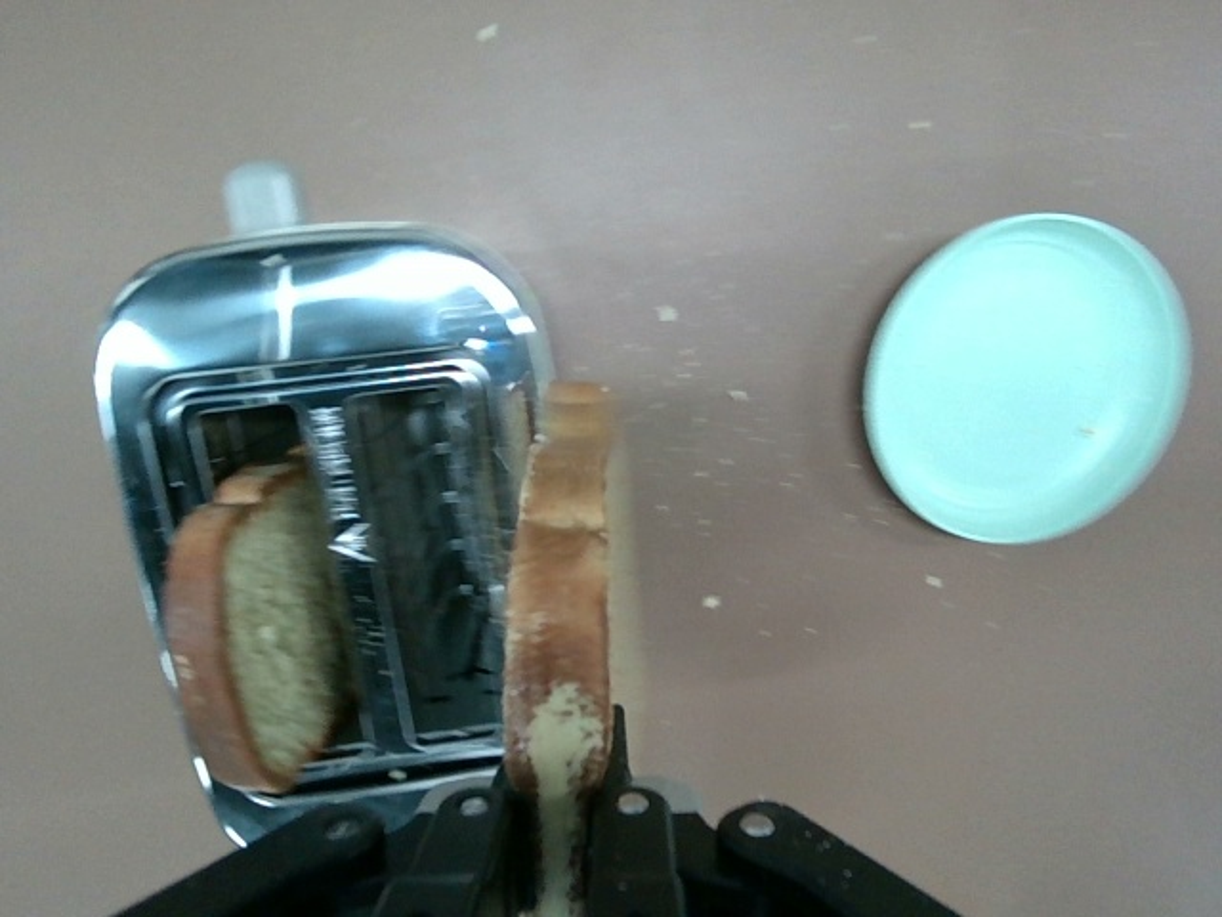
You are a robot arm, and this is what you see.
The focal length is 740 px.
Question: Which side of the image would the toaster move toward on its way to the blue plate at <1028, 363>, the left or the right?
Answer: right

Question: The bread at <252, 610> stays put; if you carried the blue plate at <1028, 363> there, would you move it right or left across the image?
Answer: left

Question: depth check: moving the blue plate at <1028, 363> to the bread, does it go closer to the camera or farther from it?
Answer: closer

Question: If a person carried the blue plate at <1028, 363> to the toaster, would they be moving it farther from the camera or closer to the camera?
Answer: closer

